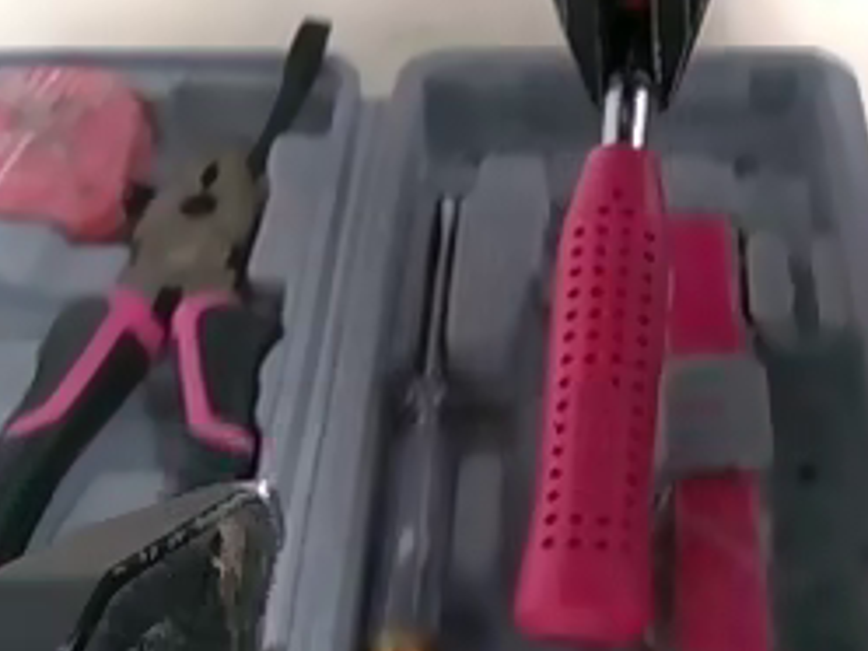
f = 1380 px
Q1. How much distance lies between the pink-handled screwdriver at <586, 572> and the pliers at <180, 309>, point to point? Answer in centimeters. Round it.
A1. 12 cm.

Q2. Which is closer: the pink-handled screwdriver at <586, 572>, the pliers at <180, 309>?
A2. The pink-handled screwdriver.

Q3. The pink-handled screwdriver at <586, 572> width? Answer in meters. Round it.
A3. 0.02 m.

